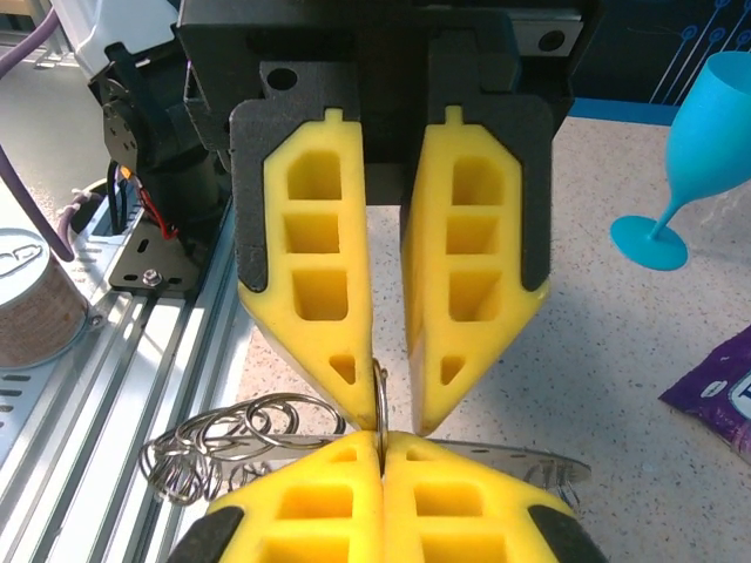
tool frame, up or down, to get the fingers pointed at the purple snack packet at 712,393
Down.
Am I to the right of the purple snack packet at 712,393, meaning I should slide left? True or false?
False.
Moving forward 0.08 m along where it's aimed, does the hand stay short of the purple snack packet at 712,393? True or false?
True.
